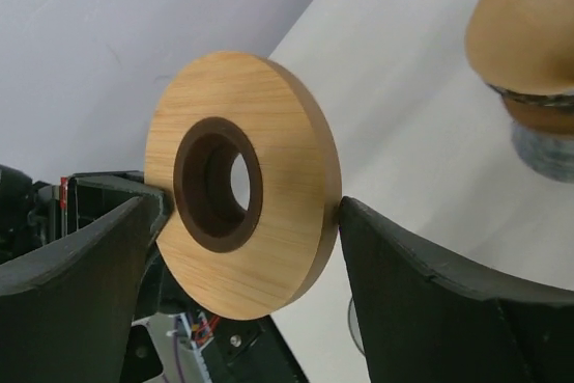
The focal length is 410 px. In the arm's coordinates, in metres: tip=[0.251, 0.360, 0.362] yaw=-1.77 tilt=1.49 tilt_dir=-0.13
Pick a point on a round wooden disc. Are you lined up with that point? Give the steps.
Round wooden disc: at (244, 263)
Where the gripper would land, going straight down: (277, 222)
Error right in the picture ≈ -0.026 m
Error up in the picture ≈ -0.008 m
Picture right, in the arm's axes = (cos(yaw), sin(yaw)) = (cos(-1.77), sin(-1.77)) = (-0.198, -0.980)
Picture up, in the arm's axes = (-sin(yaw), cos(yaw)) = (0.980, -0.198)
Move = error right × picture right + error up × picture up = -0.026 × (-0.198, -0.980) + (-0.008) × (0.980, -0.198) = (-0.003, 0.027) m
Target = tip + move = (0.251, 0.360) + (-0.003, 0.027) = (0.248, 0.387) m
Distance to move = √((-0.003)² + 0.027²) = 0.027 m
Lined up (within 0.02 m)? 0.027 ≥ 0.02, so no
